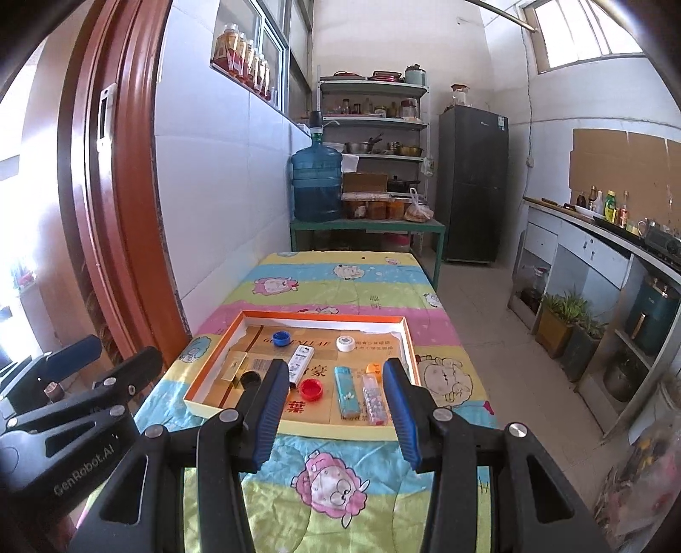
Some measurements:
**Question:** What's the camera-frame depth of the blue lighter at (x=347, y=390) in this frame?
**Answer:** 12.9 inches

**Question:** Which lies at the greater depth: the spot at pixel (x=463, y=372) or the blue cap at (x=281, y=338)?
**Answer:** the blue cap at (x=281, y=338)

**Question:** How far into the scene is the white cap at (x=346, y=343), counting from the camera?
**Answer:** 16.4 inches

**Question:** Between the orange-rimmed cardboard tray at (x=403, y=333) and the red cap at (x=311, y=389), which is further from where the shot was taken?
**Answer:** the orange-rimmed cardboard tray

